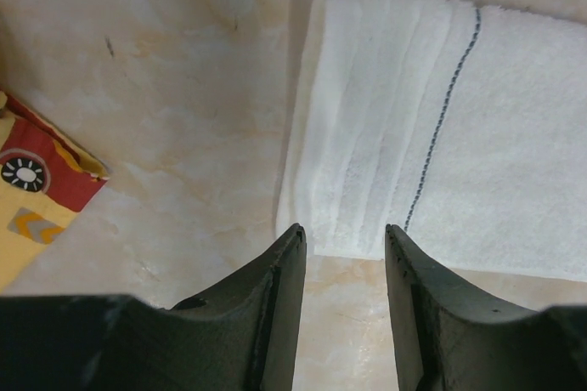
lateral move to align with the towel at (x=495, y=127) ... right 3 inches
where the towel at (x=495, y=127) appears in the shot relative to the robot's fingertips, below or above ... above
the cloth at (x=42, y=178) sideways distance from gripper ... left 6 inches
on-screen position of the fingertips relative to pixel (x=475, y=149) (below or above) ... below
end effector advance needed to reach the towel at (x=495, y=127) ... 3 inches
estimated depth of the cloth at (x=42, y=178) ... 7 inches
